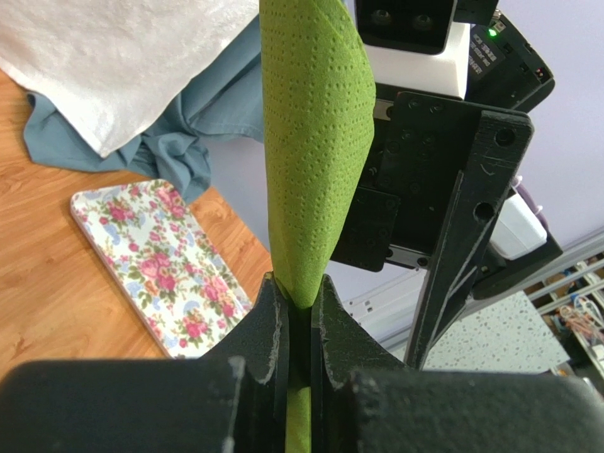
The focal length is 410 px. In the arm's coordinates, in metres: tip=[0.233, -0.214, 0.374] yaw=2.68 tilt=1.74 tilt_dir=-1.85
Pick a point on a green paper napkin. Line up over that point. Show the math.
Green paper napkin: pixel (319, 92)
Where the gripper would land: below the picture
Offset right in the picture ≈ -0.051 m
Offset up in the picture ≈ -0.015 m (as if seen from straight overhead; perspective puts the point's pixel above the landing spot)
Picture right, in the arm's axes = (cos(yaw), sin(yaw)) = (cos(2.68), sin(2.68)) = (-0.895, 0.445)
Picture up, in the arm's axes = (-sin(yaw), cos(yaw)) = (-0.445, -0.895)
Move = offset right × picture right + offset up × picture up = -0.051 × (-0.895, 0.445) + (-0.015) × (-0.445, -0.895) = (0.052, -0.009) m
Goal = tip + move = (0.233, -0.214) + (0.052, -0.009) = (0.285, -0.223) m
Distance to move = √(0.052² + (-0.009)²) = 0.053 m
Lined up before the move (within 0.02 m)? 0.053 ≥ 0.02, so no
